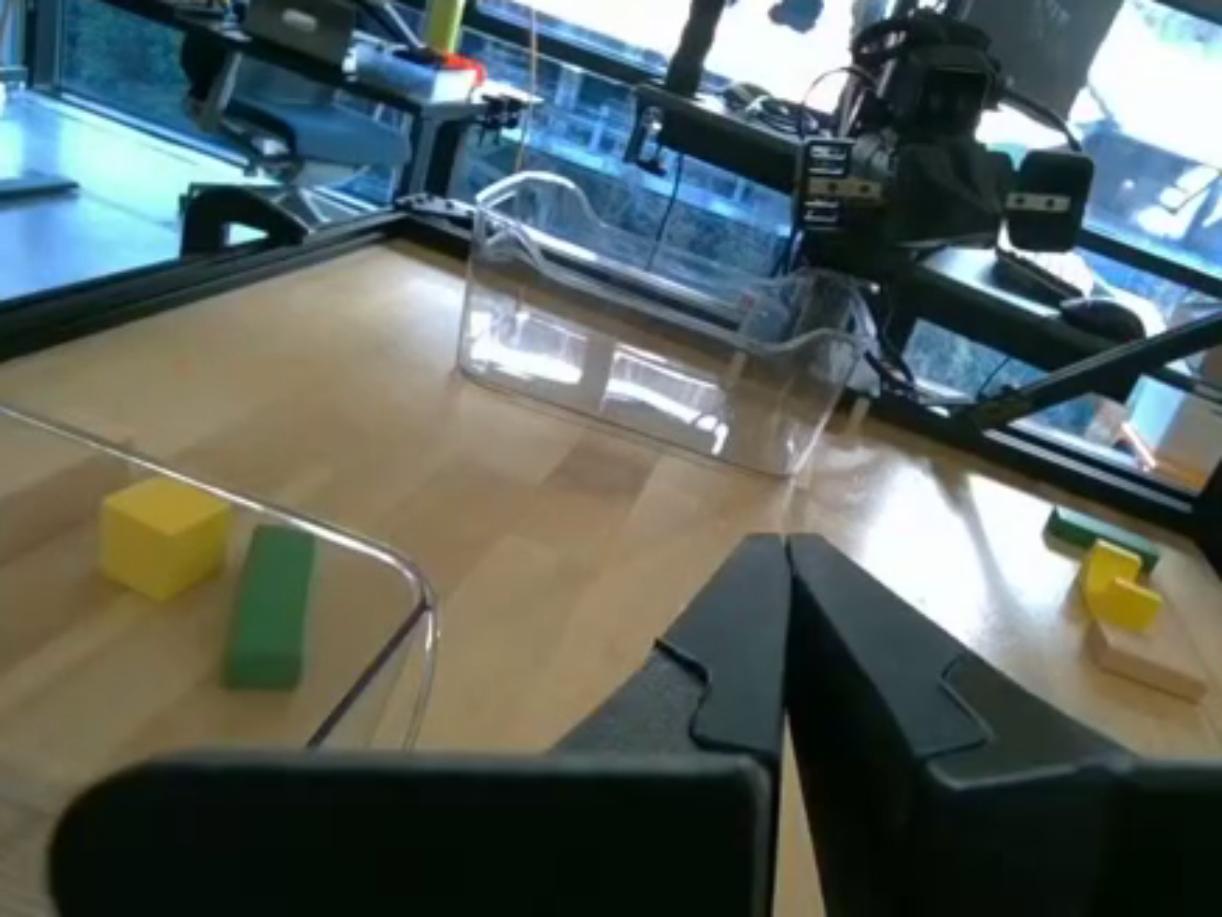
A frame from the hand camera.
(1) If this photo were mirrored side-to-side, on which side of centre would the green block at [262, 660] be: right or left?
Solution: Right
(2) To slip past the green block at [262, 660] without contact, should the gripper travel along the left or right part of the frame?
Solution: Right
